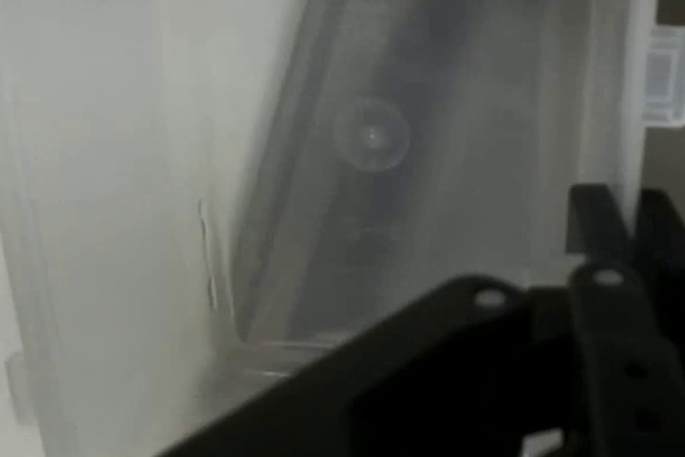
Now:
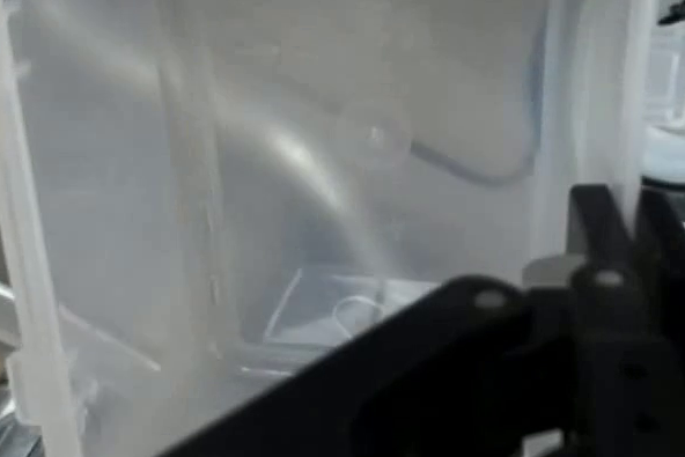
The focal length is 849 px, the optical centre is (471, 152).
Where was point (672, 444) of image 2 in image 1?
on the gripper
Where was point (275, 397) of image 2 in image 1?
on the gripper
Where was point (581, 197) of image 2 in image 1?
on the gripper
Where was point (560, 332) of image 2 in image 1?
on the gripper
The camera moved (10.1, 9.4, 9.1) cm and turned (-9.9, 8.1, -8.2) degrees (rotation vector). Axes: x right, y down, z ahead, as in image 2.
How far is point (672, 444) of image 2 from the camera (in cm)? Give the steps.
Same point in image 1: it moves with the camera, so can't triangulate
Estimated depth ≈ 8.5 cm
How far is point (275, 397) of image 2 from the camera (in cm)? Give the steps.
Same point in image 1: it moves with the camera, so can't triangulate
Estimated depth ≈ 9.9 cm
